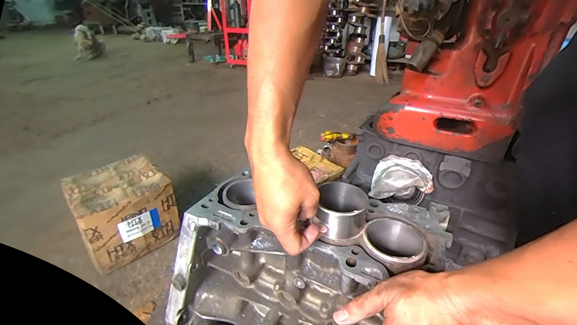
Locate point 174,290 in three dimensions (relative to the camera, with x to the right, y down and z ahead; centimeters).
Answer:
(-18.0, 20.3, 43.2)

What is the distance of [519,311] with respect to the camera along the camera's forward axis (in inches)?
8.03

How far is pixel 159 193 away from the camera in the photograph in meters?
0.664

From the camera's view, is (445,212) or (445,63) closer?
(445,212)

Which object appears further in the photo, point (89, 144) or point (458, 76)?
point (89, 144)

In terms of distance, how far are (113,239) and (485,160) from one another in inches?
33.64

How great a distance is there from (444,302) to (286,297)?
0.225 m

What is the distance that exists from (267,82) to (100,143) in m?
1.306

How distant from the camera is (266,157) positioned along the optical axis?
0.293 metres

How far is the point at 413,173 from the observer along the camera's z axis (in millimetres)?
618

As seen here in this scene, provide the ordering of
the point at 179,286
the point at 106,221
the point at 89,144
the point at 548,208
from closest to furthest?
the point at 548,208
the point at 179,286
the point at 106,221
the point at 89,144

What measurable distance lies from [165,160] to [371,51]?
2210mm

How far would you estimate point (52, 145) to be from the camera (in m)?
1.274

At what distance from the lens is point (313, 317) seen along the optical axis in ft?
1.344

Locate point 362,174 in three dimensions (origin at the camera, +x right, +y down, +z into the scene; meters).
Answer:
(0.210, 0.034, 0.764)

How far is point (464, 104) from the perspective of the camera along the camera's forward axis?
57.8 cm

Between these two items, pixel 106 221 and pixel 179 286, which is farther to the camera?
pixel 106 221

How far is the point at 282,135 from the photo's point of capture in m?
0.295

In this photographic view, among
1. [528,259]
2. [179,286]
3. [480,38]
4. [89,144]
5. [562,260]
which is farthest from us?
[89,144]

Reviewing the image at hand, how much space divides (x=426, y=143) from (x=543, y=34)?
10.78 inches

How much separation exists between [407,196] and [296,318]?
0.381 m

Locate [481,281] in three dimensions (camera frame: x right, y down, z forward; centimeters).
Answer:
(16.2, 10.0, 22.5)

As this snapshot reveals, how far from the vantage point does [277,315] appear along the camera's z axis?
41.7cm
